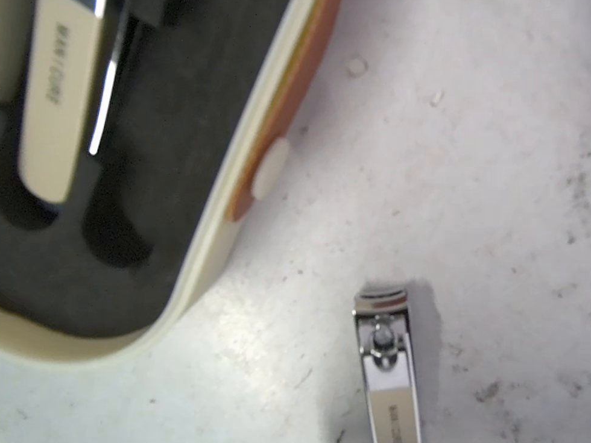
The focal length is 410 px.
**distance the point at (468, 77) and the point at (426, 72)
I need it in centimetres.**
About 0.9 centimetres.

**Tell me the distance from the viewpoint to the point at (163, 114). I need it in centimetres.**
About 8.3 centimetres.

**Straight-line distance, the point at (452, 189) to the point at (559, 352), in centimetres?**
About 4.8 centimetres.

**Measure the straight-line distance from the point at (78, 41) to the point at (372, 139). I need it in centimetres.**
About 5.3 centimetres.

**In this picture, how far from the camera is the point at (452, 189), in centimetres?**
About 8.6 centimetres.

